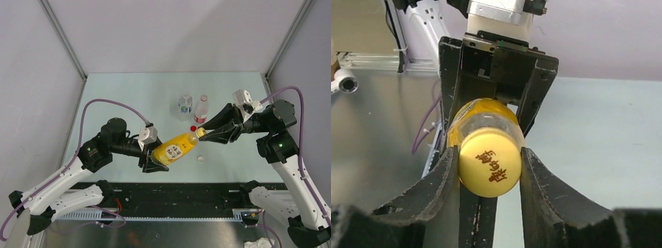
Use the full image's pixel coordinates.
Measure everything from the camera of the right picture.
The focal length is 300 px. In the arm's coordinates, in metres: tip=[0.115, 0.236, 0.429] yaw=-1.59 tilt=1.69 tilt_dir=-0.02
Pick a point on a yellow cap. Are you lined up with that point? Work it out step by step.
Yellow cap: pixel (490, 162)
Where the gripper would land, going straight down: (493, 153)
Error right in the image ≈ -0.001 m
Error up in the image ≈ -0.012 m
Image right, in the arm's axes = (cos(yaw), sin(yaw)) = (cos(-1.59), sin(-1.59)) = (-0.019, -1.000)
Image up, in the arm's axes = (-sin(yaw), cos(yaw)) = (1.000, -0.019)
Move = error right × image right + error up × image up = -0.001 × (-0.019, -1.000) + (-0.012) × (1.000, -0.019) = (-0.012, 0.001) m
Target = tip + move = (0.115, 0.236) + (-0.012, 0.001) = (0.103, 0.237) m
Distance to move = √((-0.012)² + 0.001²) = 0.012 m
Lined up (within 0.02 m)? 0.012 < 0.02, so yes
